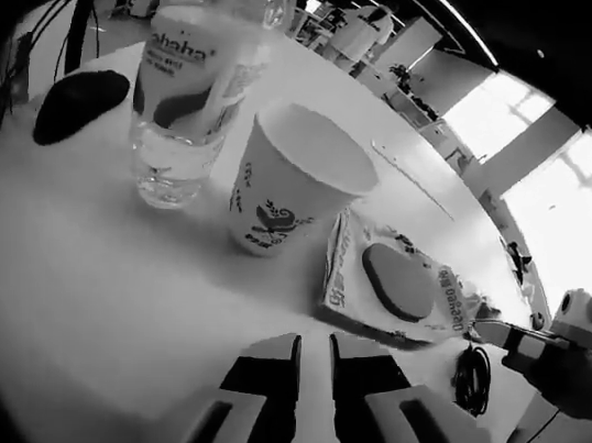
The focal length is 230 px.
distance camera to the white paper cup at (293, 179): 0.093 meters.
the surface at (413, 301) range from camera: 0.192 meters.
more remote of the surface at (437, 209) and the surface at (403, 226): The surface at (437, 209).
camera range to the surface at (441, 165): 0.779 meters.
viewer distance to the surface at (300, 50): 0.644 meters.
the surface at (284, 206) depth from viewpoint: 0.106 meters.
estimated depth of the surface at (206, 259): 0.132 meters.
